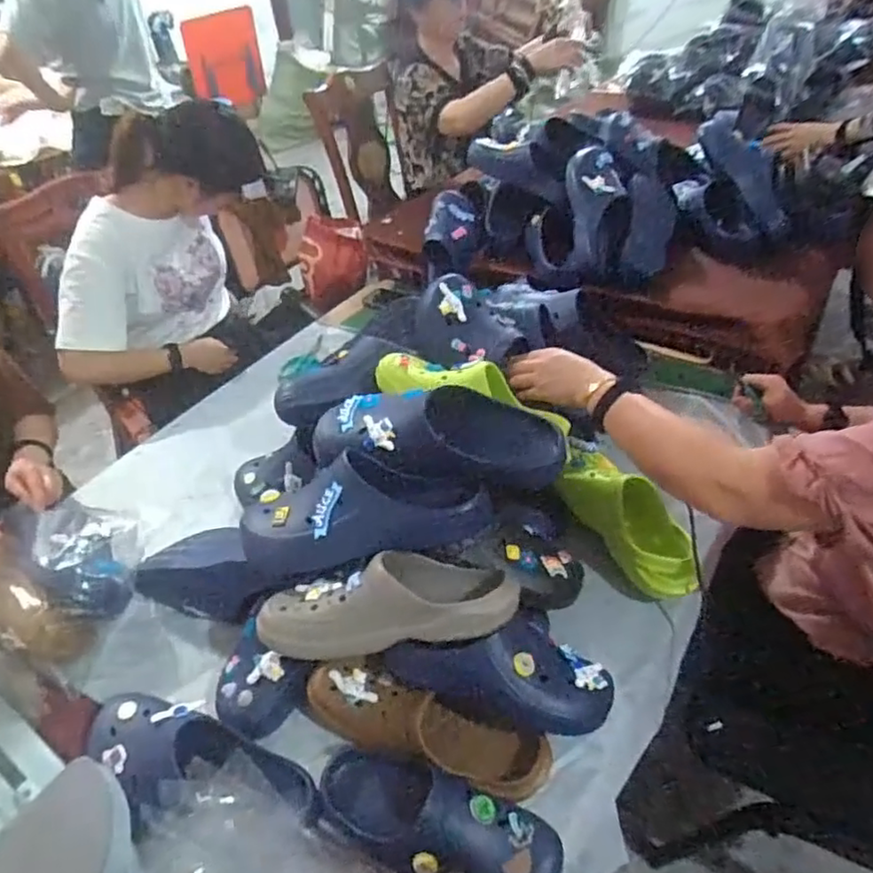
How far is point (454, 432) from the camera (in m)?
0.722
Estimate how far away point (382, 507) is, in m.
0.713
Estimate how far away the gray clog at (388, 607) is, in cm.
72.2
